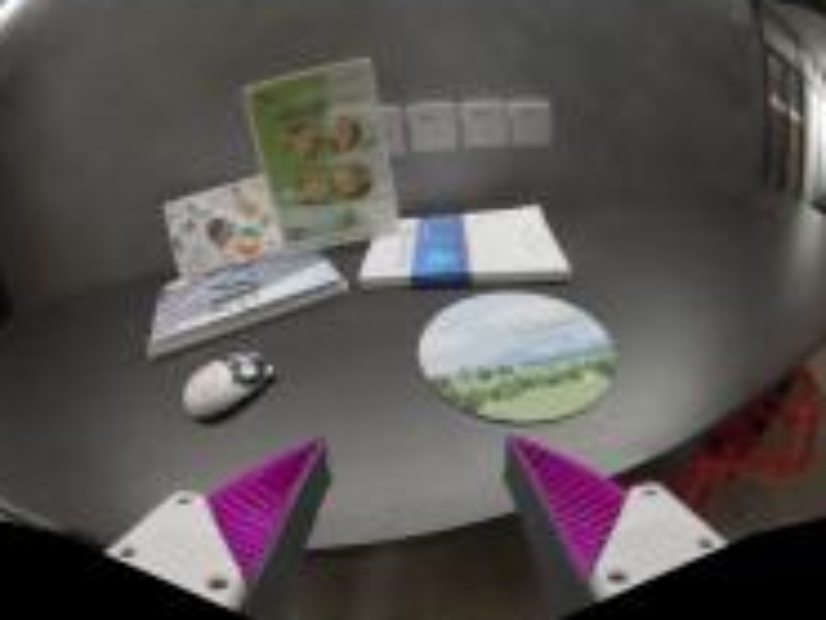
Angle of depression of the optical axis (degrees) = 32
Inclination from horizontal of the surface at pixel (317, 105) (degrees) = 89
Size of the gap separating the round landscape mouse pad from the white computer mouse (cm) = 15.7
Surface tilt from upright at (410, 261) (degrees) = 88
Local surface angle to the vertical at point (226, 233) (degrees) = 16
